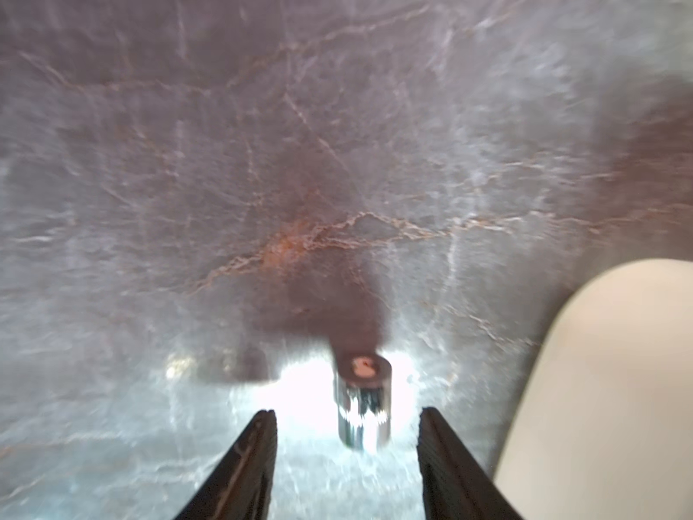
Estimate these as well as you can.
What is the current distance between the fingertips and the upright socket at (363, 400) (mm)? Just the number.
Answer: 9
